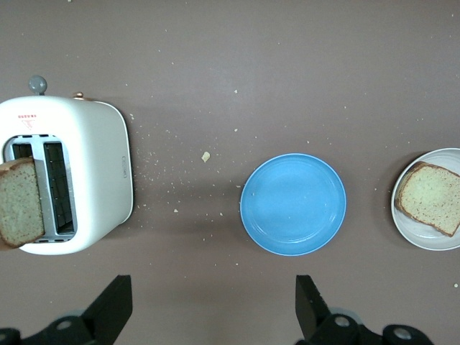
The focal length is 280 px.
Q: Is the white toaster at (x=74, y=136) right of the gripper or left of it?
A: left
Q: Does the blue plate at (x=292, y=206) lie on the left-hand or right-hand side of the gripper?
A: right
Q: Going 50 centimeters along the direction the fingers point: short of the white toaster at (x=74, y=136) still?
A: No.
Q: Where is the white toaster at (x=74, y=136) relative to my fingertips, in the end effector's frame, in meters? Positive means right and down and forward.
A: [-0.198, -0.095, 0.209]
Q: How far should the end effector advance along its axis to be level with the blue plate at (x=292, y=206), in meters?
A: 0.374
